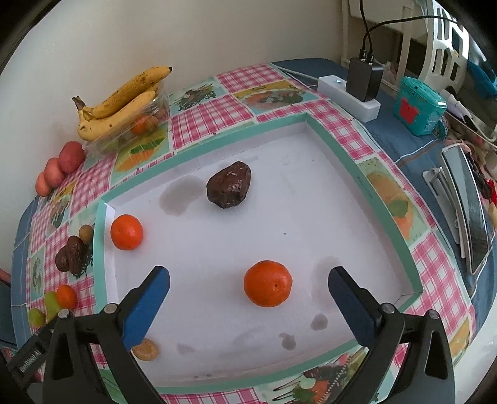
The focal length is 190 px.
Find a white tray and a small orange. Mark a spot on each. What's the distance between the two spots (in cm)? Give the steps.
White tray: at (304, 215), depth ≈ 17.7 cm
Small orange: at (268, 281), depth ≈ 12.8 cm
Gap across the image ≈ 6.1 cm
Depth gap = 17.7 - 12.8 = 4.9 cm
Total distance = √(gap across the image² + depth gap²) = √(6.1² + 4.9²) = 7.8 cm
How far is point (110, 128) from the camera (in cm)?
24.0
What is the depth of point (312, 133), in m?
0.212
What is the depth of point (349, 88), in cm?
22.1
